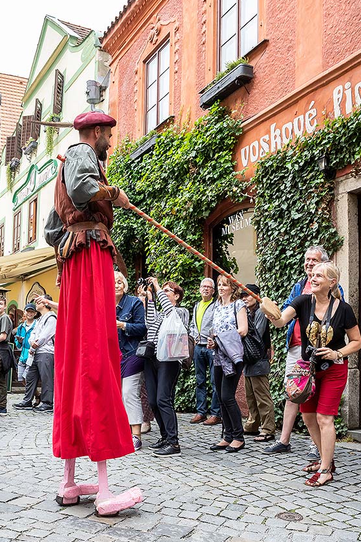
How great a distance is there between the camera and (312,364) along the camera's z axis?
458 cm

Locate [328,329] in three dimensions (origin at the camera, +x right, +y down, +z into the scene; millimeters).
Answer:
(1122, 441, 4619)

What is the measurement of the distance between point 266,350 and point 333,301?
6.92 ft

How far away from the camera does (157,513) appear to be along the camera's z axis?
3.63 meters

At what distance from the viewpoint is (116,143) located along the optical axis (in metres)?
13.5

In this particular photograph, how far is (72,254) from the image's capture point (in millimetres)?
3711

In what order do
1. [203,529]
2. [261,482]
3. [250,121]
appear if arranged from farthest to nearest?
[250,121] > [261,482] > [203,529]

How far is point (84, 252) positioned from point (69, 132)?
14.0m

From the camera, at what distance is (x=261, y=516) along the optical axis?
12.2 feet

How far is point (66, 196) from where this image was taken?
375 cm

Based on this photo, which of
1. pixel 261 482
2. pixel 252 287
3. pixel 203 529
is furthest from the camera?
pixel 252 287

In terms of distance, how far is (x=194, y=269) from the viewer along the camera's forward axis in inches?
381

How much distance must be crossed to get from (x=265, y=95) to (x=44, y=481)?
5.95 m

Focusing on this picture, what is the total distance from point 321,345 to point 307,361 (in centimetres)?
16

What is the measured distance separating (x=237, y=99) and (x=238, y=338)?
4282 millimetres

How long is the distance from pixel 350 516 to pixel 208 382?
193 inches

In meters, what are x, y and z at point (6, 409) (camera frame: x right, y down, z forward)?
(-2.60, 2.07, 9.06)

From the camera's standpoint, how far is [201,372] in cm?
840

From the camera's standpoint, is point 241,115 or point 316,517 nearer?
point 316,517

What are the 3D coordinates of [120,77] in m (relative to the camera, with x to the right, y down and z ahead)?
(-1.34, -4.34, 13.68)

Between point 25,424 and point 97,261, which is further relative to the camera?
point 25,424

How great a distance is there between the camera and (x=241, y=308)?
20.3 feet

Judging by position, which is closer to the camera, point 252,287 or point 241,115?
point 252,287
